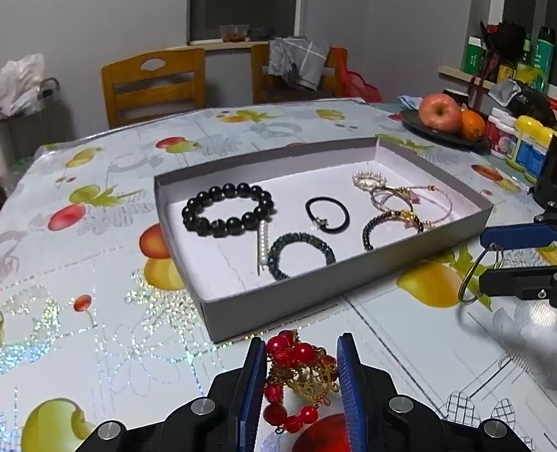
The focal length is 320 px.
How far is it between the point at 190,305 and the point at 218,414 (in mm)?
144

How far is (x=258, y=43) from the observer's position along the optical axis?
3.920 ft

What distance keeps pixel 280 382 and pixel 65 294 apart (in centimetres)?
20.2

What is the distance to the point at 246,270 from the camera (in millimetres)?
234

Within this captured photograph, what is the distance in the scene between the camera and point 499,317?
0.636 ft

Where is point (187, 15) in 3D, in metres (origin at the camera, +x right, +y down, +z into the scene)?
(-0.394, -0.897, 1.077)

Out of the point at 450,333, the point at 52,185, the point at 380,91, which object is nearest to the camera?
the point at 450,333

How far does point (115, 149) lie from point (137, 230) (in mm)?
281

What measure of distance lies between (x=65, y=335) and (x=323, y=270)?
18.8 cm

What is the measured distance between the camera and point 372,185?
35.0 centimetres

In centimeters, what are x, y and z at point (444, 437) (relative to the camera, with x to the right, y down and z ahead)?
(3.9, 4.9, 5.5)

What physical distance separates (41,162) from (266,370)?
0.608m

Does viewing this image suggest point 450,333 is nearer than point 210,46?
Yes

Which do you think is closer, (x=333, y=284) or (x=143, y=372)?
(x=143, y=372)

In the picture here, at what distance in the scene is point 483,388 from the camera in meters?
0.146

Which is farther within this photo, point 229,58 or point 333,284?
point 229,58

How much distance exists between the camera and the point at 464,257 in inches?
10.06

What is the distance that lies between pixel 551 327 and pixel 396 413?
0.748ft

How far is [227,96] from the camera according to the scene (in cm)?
135.1

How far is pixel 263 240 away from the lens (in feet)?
0.854

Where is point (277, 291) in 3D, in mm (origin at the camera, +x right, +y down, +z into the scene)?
(-1, 37, 179)

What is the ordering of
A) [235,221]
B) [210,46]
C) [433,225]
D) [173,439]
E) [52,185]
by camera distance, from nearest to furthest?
[173,439] → [235,221] → [433,225] → [52,185] → [210,46]

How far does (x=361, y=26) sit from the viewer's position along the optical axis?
53.85 inches
